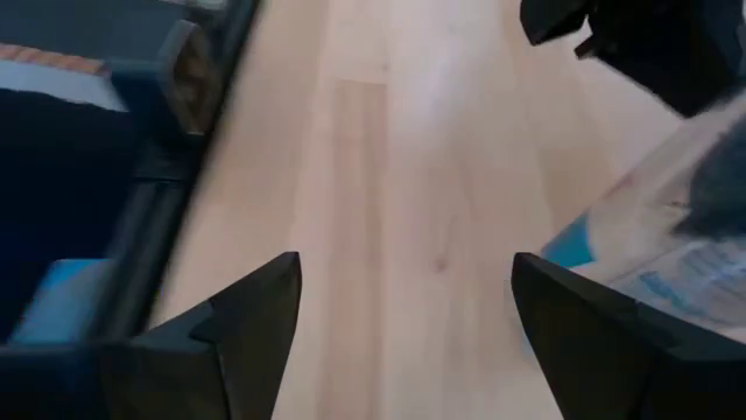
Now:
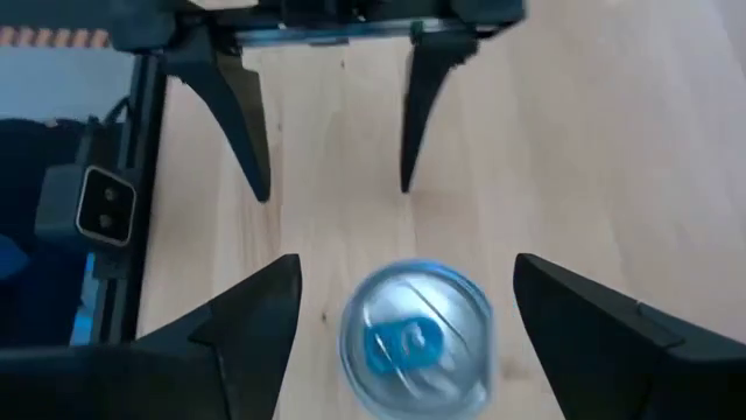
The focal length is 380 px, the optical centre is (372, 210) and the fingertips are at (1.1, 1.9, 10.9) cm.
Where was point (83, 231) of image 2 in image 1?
[173, 83]
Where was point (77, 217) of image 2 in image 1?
[172, 65]
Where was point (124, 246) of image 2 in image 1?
[195, 137]
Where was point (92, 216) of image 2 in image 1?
[178, 74]
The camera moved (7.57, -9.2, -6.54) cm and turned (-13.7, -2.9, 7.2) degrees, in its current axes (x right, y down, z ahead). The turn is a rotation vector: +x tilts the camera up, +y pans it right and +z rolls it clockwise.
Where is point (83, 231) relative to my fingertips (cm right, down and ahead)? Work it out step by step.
In image 1: (173, 83)
Lens distortion: small
Without the rotation = (173, 83) rotated by (13.7, 2.9, -7.2) degrees = (156, 5)
Parallax in y = 5 - 231 = -226 px
Pixels from centre = 5 - 210 = -205 px
Depth = (focal length · move down - pixels from centre · move ahead) / parallax = (380 · (-9.2) - (-205) · (-6.54)) / (-226) = (-3496 - 1340.7) / (-226) = -4836.7 / (-226) = 21.4 cm
Right of the camera ≈ -16.5 cm
Down from the camera ≈ 1.2 cm
Offset = (right, down, depth) - fingertips = (-16.5, 1.2, 21.4) - (1.1, 1.9, 10.9) = (-17.6, -0.7, 10.5) cm
Between the fingers? no
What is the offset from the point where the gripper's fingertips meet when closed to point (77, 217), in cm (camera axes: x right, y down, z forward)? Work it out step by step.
In image 1: (172, 65)
Lens distortion: small
Without the rotation = (172, 65) rotated by (13.7, 2.9, -7.2) degrees = (149, -16)
Parallax in y = -16 - 217 = -233 px
Pixels from centre = -16 - 210 = -226 px
Depth = (focal length · move down - pixels from centre · move ahead) / parallax = (380 · (-9.2) - (-226) · (-6.54)) / (-233) = (-3496 - 1478.04) / (-233) = -4974.04 / (-233) = 21.3 cm
Right of the camera ≈ -16.8 cm
Down from the camera ≈ 0.4 cm
Offset = (right, down, depth) - fingertips = (-16.8, 0.4, 21.3) - (1.1, 1.9, 10.9) = (-17.9, -1.5, 10.4) cm
Between the fingers? no
